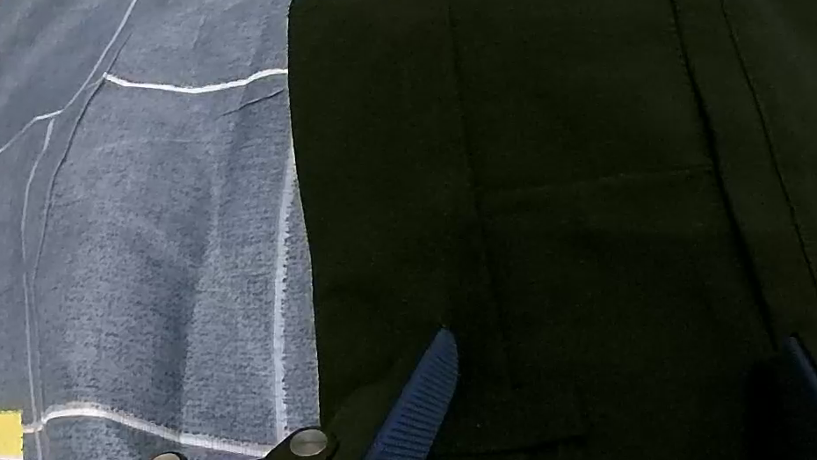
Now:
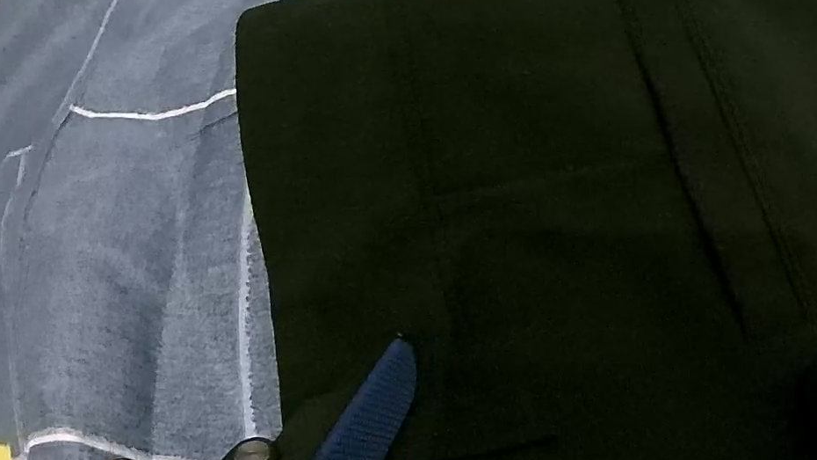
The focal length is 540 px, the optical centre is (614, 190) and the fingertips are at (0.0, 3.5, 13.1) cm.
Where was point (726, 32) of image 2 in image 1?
[771, 53]
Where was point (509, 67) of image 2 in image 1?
[562, 70]
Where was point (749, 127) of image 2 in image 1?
[787, 145]
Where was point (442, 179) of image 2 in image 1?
[490, 176]
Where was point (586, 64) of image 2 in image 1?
[637, 74]
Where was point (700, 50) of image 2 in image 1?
[746, 69]
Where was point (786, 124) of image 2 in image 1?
out of view
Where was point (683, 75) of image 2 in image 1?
[728, 91]
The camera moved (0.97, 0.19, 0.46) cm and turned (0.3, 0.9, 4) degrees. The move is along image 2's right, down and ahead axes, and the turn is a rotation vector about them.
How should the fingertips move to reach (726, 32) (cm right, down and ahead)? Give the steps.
Same point in image 1: (771, 53)
Lens distortion: too large to triangulate
Depth ≈ 14.8 cm
Right of the camera ≈ 3.2 cm
Down from the camera ≈ -4.5 cm
Offset = (right, down, depth) − fingertips = (3.2, -4.5, 14.8) − (0.0, 3.5, 13.1) = (3.2, -8.0, 1.7) cm
If I closed now, would that point be between the fingertips? no
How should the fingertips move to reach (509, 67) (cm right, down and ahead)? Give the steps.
Same point in image 1: (562, 70)
Lens distortion: too large to triangulate
Depth ≈ 13.6 cm
Right of the camera = (x − centre x) × depth ÷ focal length = (509 − 614) × 13.6 ÷ 540 = -2.6 cm
Down from the camera = (y − centre y) × depth ÷ focal length = (67 − 190) × 13.6 ÷ 540 = -3.1 cm
Offset = (right, down, depth) − fingertips = (-2.6, -3.1, 13.6) − (0.0, 3.5, 13.1) = (-2.6, -6.6, 0.5) cm
If I closed now, would that point be between the fingertips? no
